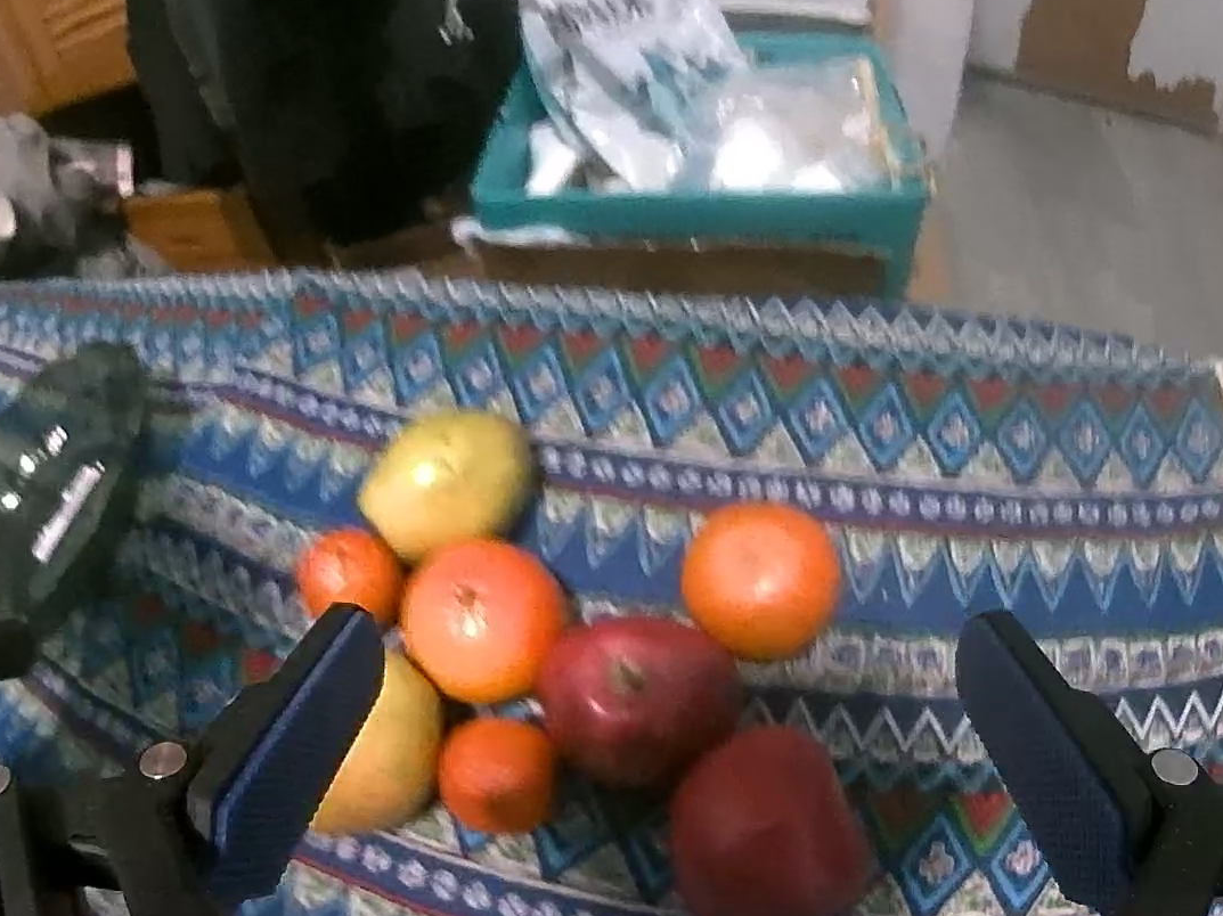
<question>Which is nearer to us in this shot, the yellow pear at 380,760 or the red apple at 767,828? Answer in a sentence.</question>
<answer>Checking the yellow pear at 380,760 against the red apple at 767,828, the one with less depth is the red apple.</answer>
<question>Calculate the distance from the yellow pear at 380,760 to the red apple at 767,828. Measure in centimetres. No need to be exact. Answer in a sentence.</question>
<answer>The Euclidean distance from the yellow pear at 380,760 to the red apple at 767,828 measures 13 cm.</answer>
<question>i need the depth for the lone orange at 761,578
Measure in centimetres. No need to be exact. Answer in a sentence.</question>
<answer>The distance between the lens and the lone orange at 761,578 is 26 cm.</answer>
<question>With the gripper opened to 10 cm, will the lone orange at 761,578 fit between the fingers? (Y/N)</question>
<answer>Y</answer>
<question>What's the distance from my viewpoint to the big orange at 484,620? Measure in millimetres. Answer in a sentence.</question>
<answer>The z-distance from the camera to the big orange at 484,620 is 249 mm.</answer>
